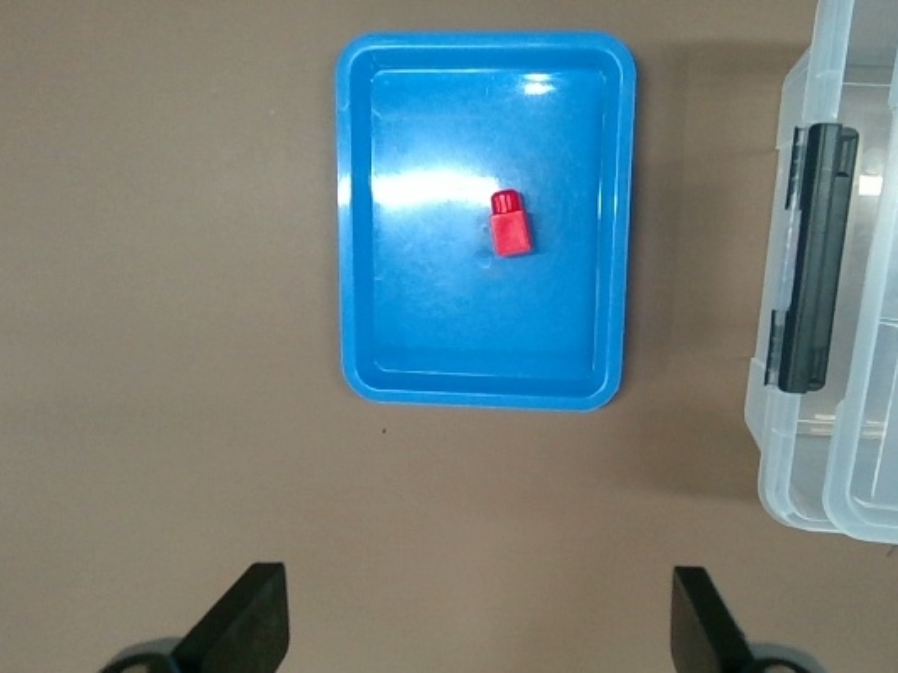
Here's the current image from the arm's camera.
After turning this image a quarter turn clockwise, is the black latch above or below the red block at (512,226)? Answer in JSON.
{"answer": "below"}
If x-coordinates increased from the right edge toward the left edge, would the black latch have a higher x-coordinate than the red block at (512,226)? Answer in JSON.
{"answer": "no"}
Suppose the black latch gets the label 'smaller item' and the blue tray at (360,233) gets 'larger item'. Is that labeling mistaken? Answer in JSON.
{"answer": "no"}
